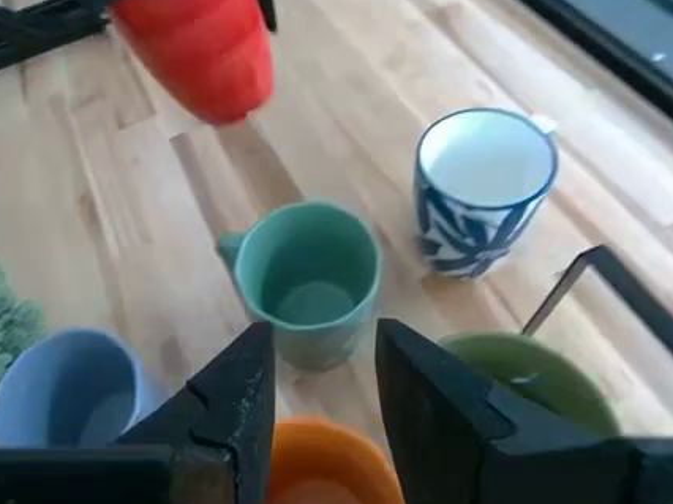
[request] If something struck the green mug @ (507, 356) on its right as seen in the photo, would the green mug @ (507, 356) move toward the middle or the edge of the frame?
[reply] The middle
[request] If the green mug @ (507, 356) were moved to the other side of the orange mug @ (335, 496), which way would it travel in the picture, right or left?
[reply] Left
